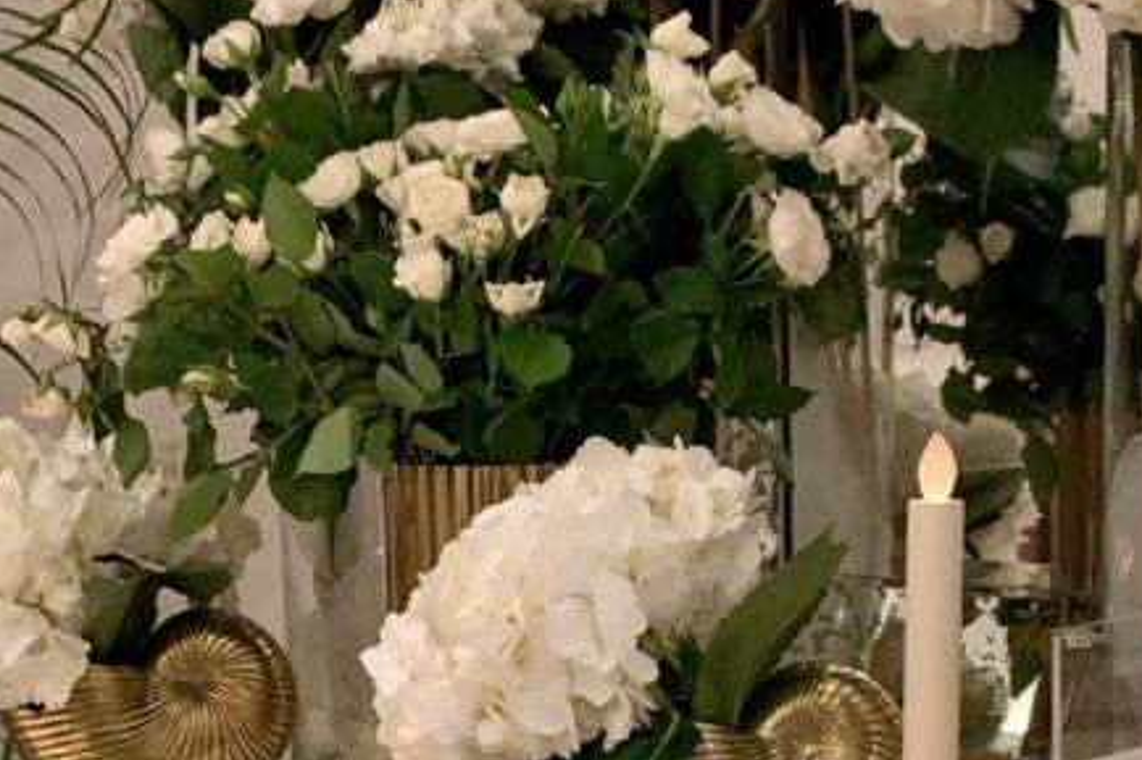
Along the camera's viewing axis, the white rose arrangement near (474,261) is 192 centimetres out.
